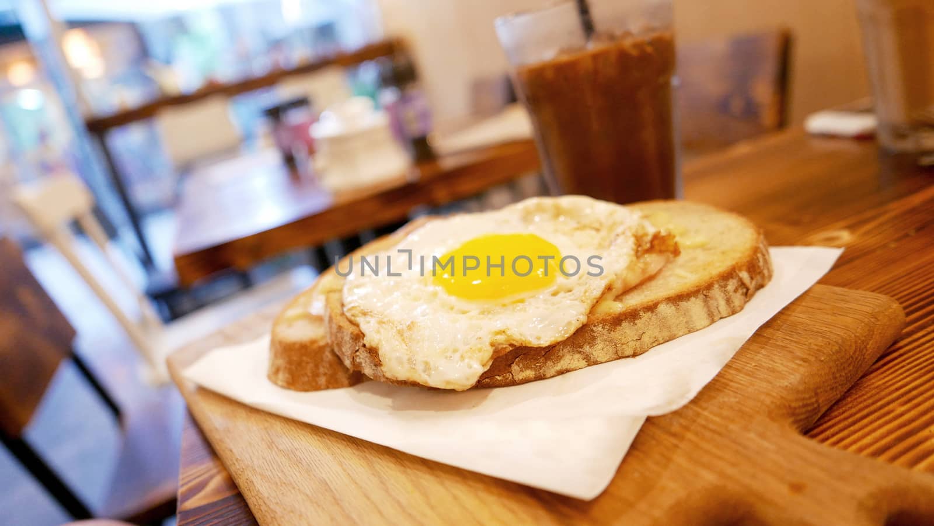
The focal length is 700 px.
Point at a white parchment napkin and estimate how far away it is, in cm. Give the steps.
Pixel: (525, 415)
Opposite edges: (189, 378), (833, 261)
Size in pixels = √((833 − 189)² + (378 − 261)²) = 655 px
Physical size ≈ 24.0 cm
Depth = focal length × physical size / size in pixels = 700 × 24.0 / 655 = 25.6 cm
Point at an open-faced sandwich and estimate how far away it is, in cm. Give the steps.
Pixel: (519, 293)
Opposite edges: (273, 338), (766, 248)
Size in pixels = √((766 − 273)² + (338 − 248)²) = 501 px
Physical size ≈ 21.1 cm
Depth = focal length × physical size / size in pixels = 700 × 21.1 / 501 = 29.5 cm
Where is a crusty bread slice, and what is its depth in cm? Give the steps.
Pixel: (631, 314)
Opposite edges: (348, 366), (770, 261)
Size in pixels = √((770 − 348)² + (366 − 261)²) = 435 px
Physical size ≈ 17.4 cm
Depth = focal length × physical size / size in pixels = 700 × 17.4 / 435 = 28.0 cm
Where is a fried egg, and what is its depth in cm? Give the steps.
Pixel: (490, 286)
Opposite edges: (361, 328), (655, 229)
Size in pixels = √((655 − 361)² + (328 − 229)²) = 310 px
Physical size ≈ 13.1 cm
Depth = focal length × physical size / size in pixels = 700 × 13.1 / 310 = 29.6 cm
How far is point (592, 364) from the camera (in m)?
0.271
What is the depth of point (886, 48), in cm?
38.7
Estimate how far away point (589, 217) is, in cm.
32.3
